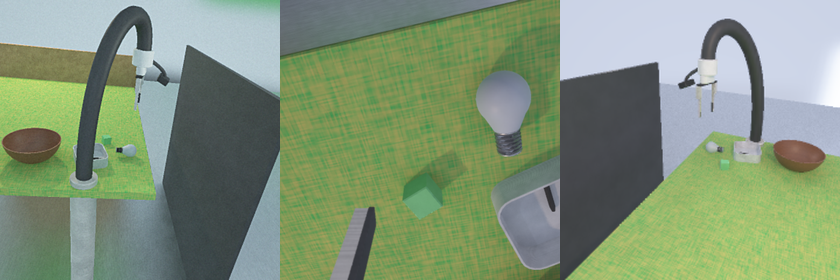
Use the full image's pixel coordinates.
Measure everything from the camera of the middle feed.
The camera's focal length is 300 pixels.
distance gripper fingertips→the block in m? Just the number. 0.196
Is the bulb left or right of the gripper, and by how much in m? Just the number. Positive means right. +0.048
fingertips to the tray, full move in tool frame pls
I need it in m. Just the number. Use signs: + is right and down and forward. (+0.112, +0.154, +0.193)
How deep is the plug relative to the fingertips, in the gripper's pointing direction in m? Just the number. 0.185
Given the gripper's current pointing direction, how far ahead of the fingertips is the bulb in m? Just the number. 0.144
